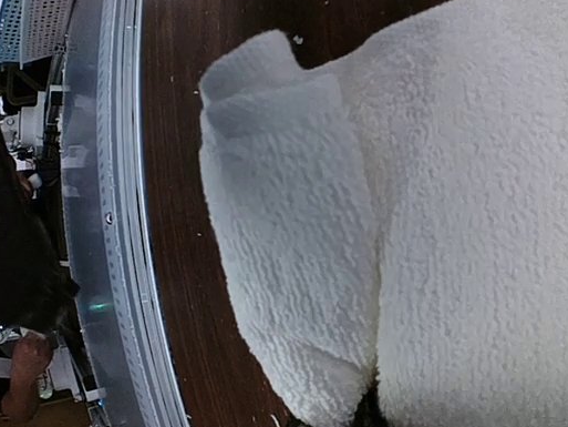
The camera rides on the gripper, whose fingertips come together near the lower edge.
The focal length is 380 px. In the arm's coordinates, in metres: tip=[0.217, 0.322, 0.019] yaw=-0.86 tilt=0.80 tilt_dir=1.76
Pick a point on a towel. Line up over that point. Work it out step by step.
Towel: pixel (478, 165)
Going straight down, the gripper lands at: (337, 412)
Error right in the image: about 0.036 m
Error up in the image: about 0.063 m
Image right, in the arm's axes = (cos(yaw), sin(yaw)) = (cos(-0.86), sin(-0.86)) = (0.652, -0.758)
Image up, in the arm's axes = (-sin(yaw), cos(yaw)) = (0.758, 0.652)
Move = error right * image right + error up * image up = 0.036 * (0.652, -0.758) + 0.063 * (0.758, 0.652) = (0.071, 0.014) m
Goal = tip + move = (0.217, 0.322) + (0.071, 0.014) = (0.288, 0.336) m
Length of the move = sqrt(0.071^2 + 0.014^2) = 0.072 m
Lined up before the move (within 0.02 m)? 0.072 >= 0.02, so no
